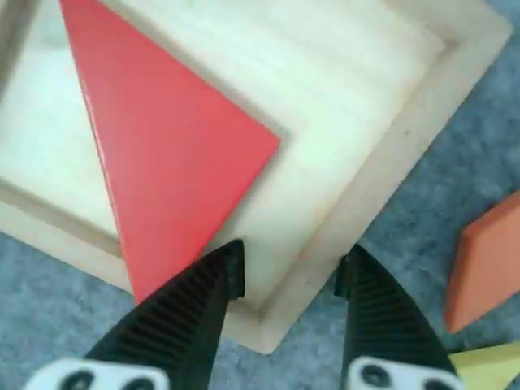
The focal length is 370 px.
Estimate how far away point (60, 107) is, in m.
0.108
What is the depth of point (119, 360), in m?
0.076
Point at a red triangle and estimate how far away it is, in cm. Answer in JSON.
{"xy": [183, 153], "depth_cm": 10.9}
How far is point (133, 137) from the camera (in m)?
0.107
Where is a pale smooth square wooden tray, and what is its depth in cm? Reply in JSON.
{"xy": [356, 81], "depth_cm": 10.8}
